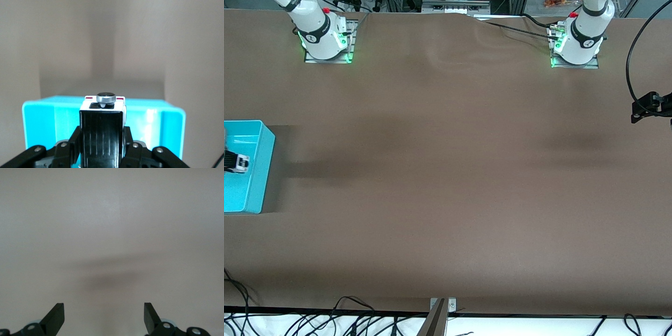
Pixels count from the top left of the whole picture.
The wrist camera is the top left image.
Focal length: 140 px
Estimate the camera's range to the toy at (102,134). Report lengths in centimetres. 12.2 centimeters
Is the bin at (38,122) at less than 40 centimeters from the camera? yep
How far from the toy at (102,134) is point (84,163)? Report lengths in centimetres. 3.3 centimeters
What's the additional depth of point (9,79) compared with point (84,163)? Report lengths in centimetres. 25.7 centimeters
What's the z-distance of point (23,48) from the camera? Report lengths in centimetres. 36.5 centimeters
